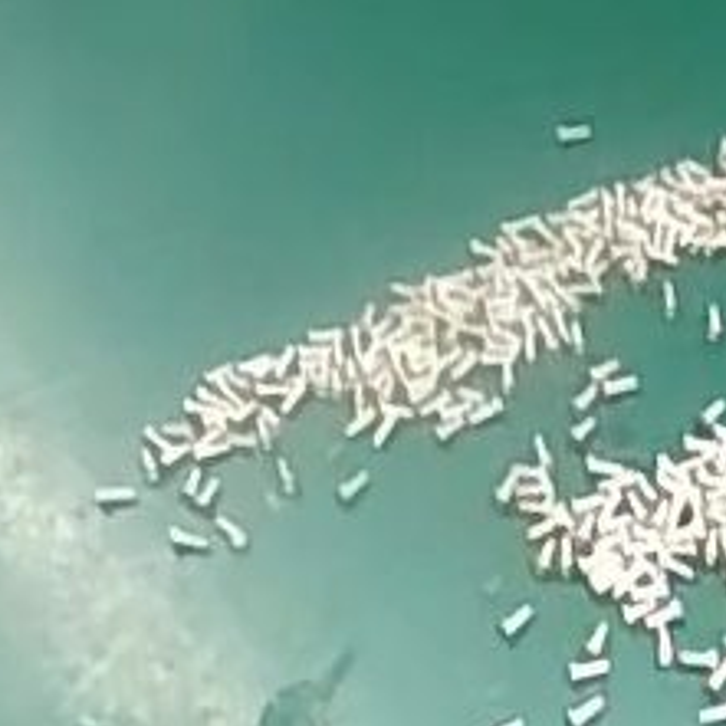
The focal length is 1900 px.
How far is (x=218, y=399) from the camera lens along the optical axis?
0.747 ft

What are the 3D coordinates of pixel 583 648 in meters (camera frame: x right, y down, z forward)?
(0.023, 0.030, 0.200)

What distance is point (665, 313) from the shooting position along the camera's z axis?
0.733 ft

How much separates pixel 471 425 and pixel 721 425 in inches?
1.14

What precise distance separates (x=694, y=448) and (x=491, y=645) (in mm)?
32

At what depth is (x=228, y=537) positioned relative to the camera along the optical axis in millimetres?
218

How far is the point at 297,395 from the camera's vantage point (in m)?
0.227

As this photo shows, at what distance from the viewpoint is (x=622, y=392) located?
21.8cm

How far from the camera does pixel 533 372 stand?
0.733 ft

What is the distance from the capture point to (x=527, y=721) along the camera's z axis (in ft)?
0.647

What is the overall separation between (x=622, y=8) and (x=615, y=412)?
12.7 centimetres

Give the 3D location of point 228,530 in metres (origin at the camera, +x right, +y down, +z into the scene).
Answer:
(-0.015, 0.019, 0.218)

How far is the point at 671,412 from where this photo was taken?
0.706 ft

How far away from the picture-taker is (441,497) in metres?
0.215

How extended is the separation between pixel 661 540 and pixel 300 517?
0.041 meters

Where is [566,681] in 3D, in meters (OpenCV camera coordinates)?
(0.021, 0.033, 0.199)
